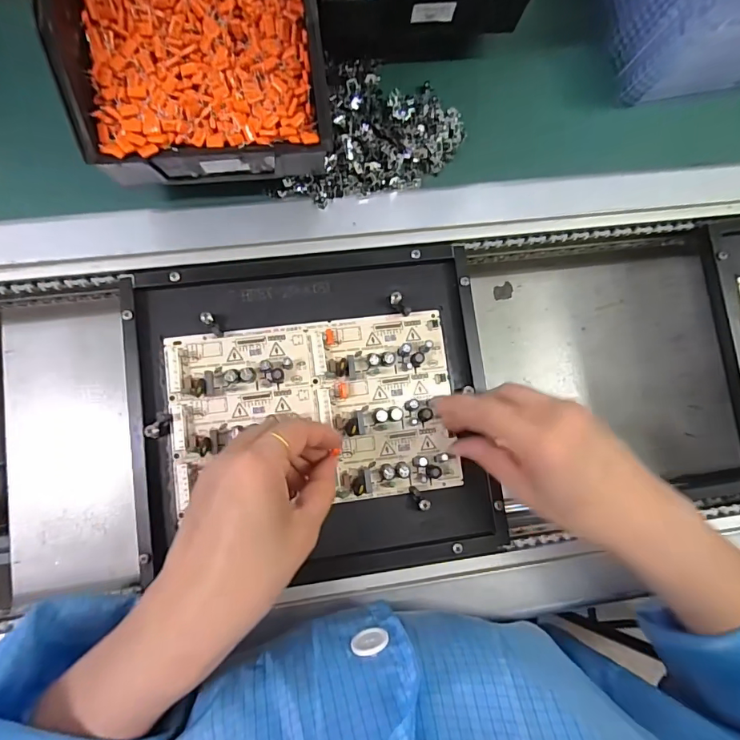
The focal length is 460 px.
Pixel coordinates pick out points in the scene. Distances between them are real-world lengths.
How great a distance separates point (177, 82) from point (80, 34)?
5.7 centimetres

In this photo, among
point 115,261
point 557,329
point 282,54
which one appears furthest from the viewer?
point 557,329

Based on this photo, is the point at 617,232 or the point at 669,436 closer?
the point at 617,232

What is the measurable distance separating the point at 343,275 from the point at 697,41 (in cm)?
29.9

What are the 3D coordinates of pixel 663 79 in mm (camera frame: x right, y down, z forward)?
(229, -227, 358)

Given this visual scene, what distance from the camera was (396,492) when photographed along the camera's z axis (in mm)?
344

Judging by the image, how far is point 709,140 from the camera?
45.5 cm

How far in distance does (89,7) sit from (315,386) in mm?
273

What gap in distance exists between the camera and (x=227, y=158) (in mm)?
301

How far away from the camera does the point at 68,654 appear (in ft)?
0.869

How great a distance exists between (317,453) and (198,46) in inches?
10.82

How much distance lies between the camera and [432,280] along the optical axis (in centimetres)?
36.2

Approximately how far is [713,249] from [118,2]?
0.464 m

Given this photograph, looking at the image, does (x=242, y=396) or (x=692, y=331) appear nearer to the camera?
(x=242, y=396)

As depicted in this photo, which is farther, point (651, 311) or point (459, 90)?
point (651, 311)

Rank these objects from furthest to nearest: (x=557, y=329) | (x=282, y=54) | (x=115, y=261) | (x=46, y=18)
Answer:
(x=557, y=329) → (x=115, y=261) → (x=282, y=54) → (x=46, y=18)

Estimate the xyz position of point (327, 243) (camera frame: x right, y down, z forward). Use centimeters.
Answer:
(-3.3, -10.0, 36.0)

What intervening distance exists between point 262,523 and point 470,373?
0.641ft

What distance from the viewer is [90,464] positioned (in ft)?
1.429

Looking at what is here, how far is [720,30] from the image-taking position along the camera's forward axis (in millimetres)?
313

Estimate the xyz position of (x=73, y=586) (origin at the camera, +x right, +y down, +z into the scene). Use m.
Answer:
(-0.268, 0.196, 0.415)

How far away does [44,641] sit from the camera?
25.8 cm

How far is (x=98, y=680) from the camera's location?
225 mm
